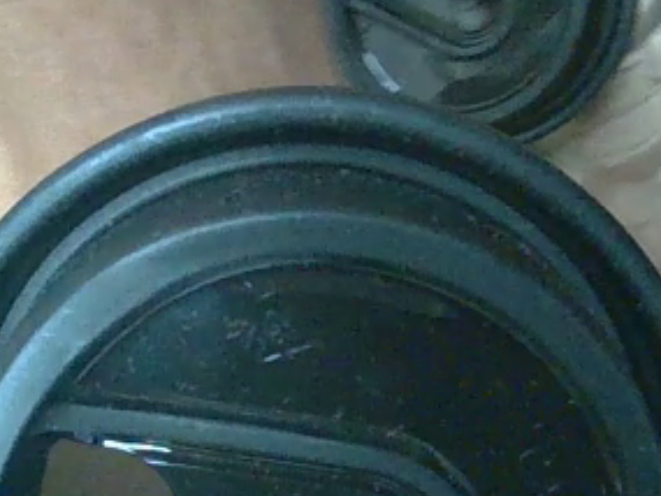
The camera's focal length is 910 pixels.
[request] depth from camera for the black lid located at 309,473
[reply] 9.0 centimetres.
[request] In this picture, how far from the camera is pixel 383,344?
[reply] 8.7 centimetres.
[request] The black lid located at 309,473 from pixel 258,191, distance?
[reply] 2.8 centimetres.
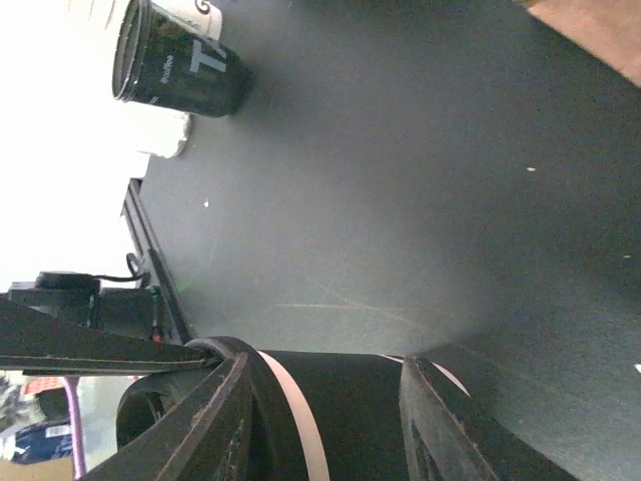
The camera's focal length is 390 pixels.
[request] depth from camera for pixel 529,202
[reply] 15.7 centimetres.
[request] In this picture, how far from the camera is pixel 322,304?
[reply] 24.8 centimetres.
[request] Pixel 369,344 from pixel 529,202, distance?
[reply] 10.8 centimetres.
